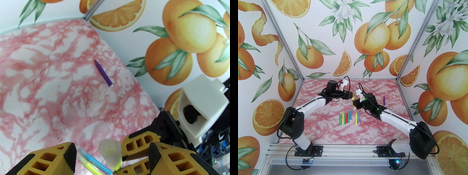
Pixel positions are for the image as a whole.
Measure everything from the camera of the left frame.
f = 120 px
The distance from the fingertips to the lone purple pen seen at column 103, row 73 is thirty-eight centimetres.
